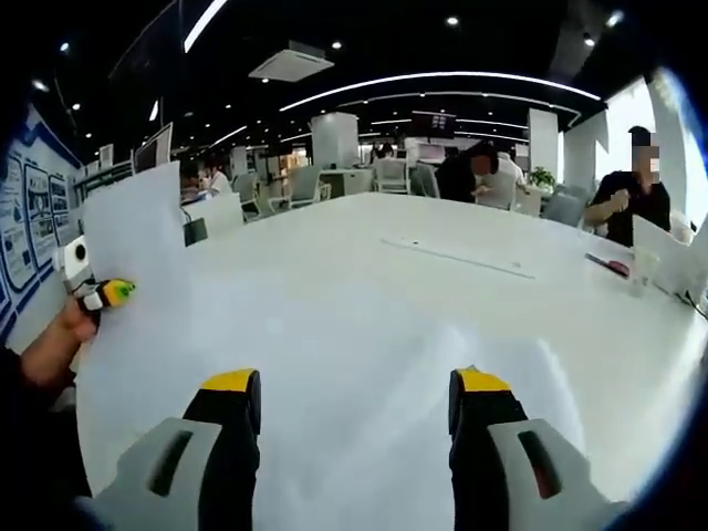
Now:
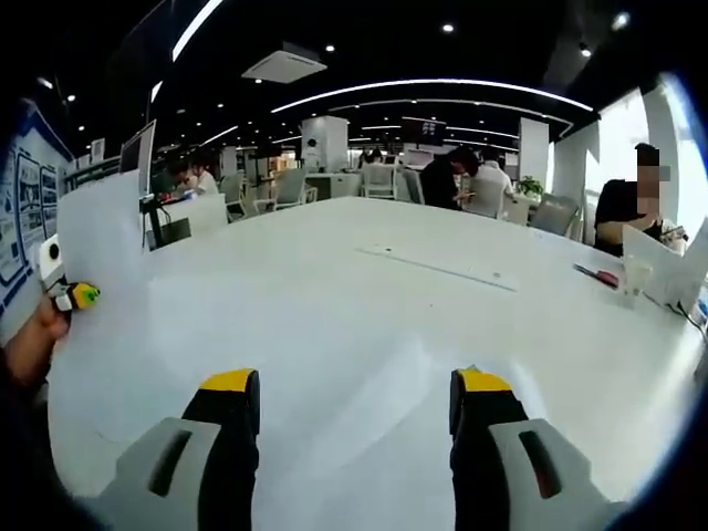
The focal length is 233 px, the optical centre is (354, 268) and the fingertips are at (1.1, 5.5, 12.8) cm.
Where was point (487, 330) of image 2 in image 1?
[511, 315]
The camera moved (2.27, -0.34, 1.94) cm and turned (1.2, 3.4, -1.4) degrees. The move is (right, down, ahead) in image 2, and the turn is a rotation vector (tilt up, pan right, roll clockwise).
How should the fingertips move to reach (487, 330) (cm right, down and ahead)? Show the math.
In image 1: (511, 315)
Lens distortion: too large to triangulate
Estimated depth ≈ 21.6 cm
Right of the camera ≈ 14.3 cm
Down from the camera ≈ 6.7 cm
Offset = (right, down, depth) - fingertips = (14.3, 6.7, 21.6) - (1.1, 5.5, 12.8) = (13.2, 1.2, 8.8) cm
Between the fingers? no
